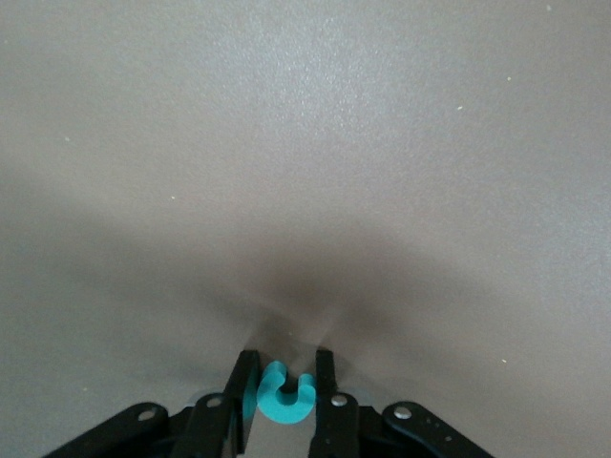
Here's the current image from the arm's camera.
[request] In this picture, how far from the camera is the spot at pixel (3, 143)? Answer in inches. Return JSON.
[reply] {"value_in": 5.6}
[request] Can you tell how far the spot at pixel (115, 52) is from the camera? Answer in inches. Return JSON.
[reply] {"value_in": 5.4}
[request] How far do you reckon the spot at pixel (295, 161) is from the spot at pixel (3, 143)? Answer in inches. Return JSON.
[reply] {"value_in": 4.5}
[request] Would you say the spot at pixel (54, 313) sits under 8 in away from the camera? Return JSON.
[reply] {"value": true}
[request] What depth does the camera see the spot at pixel (295, 161) at? Answer in inches. Return JSON.
[reply] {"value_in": 5.6}
